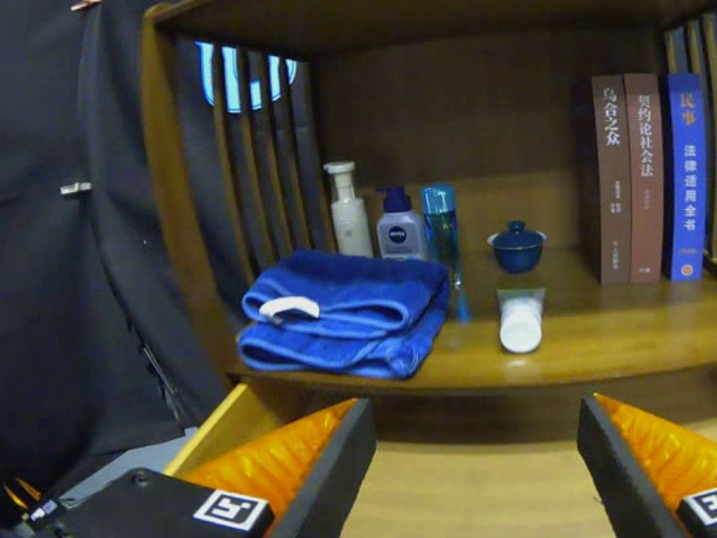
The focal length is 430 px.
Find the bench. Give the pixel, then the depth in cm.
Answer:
[649,331], 31.9 cm

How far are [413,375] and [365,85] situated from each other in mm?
488

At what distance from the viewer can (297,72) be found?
23.82 inches

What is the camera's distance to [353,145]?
63.9 cm

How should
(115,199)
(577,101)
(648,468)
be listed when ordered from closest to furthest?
(648,468) → (577,101) → (115,199)

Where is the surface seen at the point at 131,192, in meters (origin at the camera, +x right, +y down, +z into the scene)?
(-0.870, -0.291, 1.415)

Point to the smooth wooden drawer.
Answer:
(466, 513)

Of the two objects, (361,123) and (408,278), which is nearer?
(408,278)

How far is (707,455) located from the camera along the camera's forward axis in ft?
0.240

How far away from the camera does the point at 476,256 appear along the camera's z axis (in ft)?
2.007

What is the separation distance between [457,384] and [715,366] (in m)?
0.215

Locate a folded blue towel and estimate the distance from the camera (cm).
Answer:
(342, 314), 38.6 cm

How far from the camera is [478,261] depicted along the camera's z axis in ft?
1.937

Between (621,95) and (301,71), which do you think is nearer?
(621,95)

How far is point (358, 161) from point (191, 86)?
902 mm

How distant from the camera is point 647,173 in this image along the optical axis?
1.193 ft

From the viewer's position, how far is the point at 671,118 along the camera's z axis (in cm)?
32.9

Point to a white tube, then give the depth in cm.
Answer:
(521,321), 34.2 cm

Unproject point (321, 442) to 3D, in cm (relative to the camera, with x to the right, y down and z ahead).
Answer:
(-1.5, 6.2, 12.5)

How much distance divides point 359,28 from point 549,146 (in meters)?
0.325

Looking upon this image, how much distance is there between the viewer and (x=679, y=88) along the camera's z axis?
1.025 ft
